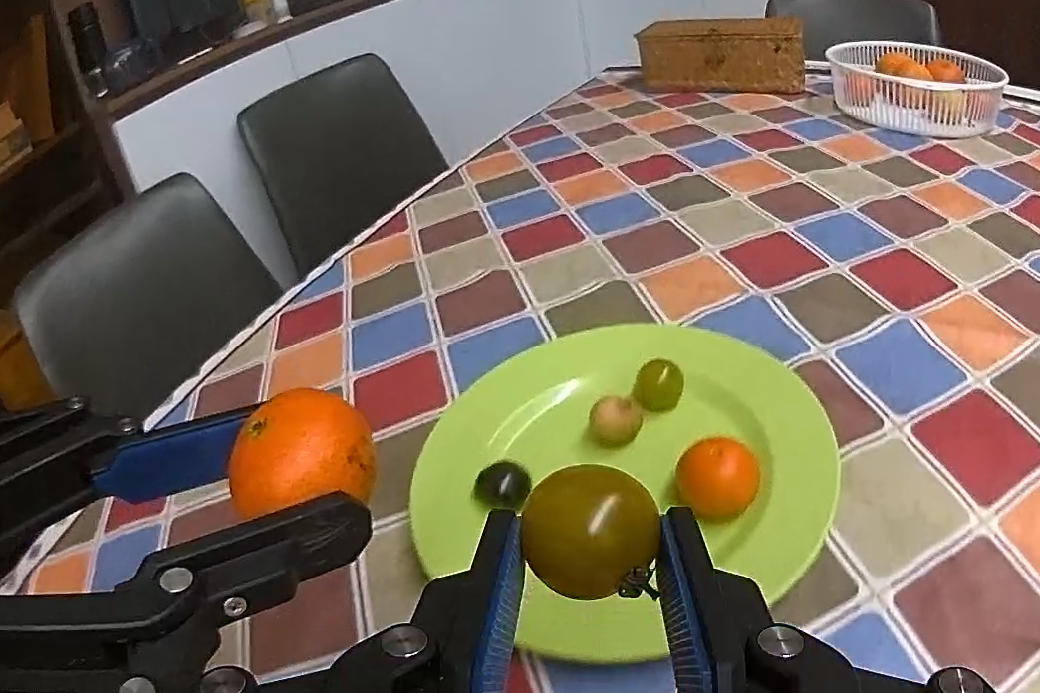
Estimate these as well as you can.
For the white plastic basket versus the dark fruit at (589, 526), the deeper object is the white plastic basket.
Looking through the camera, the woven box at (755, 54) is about 807 mm away.
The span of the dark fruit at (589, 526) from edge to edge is 28 mm.
